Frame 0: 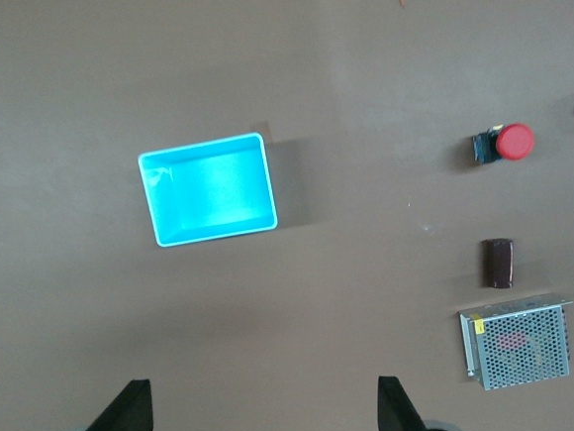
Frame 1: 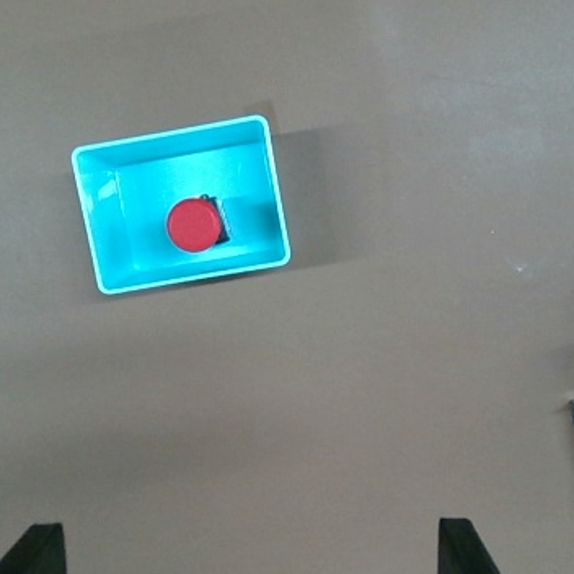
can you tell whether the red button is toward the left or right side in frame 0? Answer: right
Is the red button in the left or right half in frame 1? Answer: left
